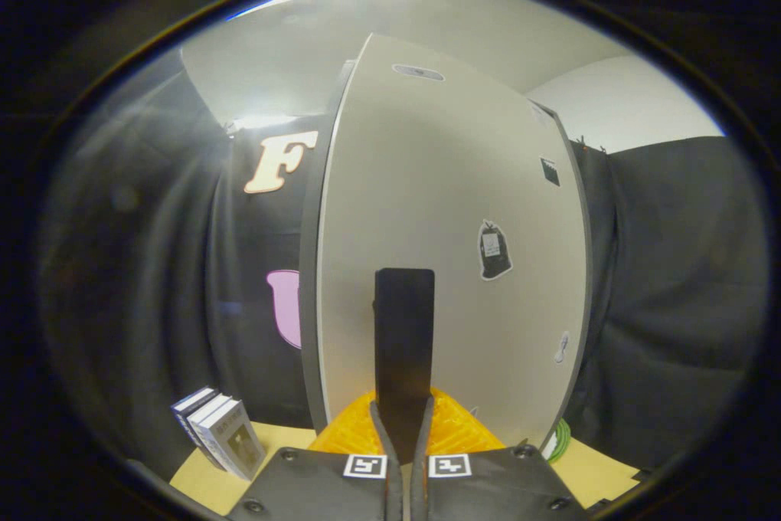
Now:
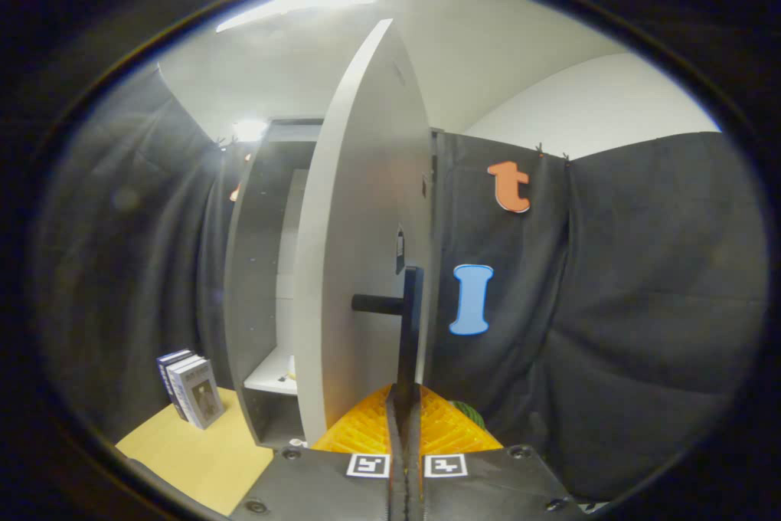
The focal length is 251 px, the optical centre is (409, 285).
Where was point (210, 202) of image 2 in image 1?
[217, 196]
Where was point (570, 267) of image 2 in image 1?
[620, 260]
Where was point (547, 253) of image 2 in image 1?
[602, 247]
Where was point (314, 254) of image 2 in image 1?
moved
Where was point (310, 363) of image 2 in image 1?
moved
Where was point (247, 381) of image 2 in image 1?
hidden
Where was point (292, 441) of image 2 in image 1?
hidden
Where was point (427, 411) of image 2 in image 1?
on the gripper
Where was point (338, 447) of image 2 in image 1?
on the gripper
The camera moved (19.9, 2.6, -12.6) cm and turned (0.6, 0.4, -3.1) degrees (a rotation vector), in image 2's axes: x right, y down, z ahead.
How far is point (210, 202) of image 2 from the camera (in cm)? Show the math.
Match in image 1: (217, 196)
Lens distortion: too large to triangulate
Estimated depth: about 73.6 cm
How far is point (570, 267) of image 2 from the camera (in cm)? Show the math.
Match in image 1: (620, 260)
Lens distortion: too large to triangulate
Estimated depth: about 88.3 cm
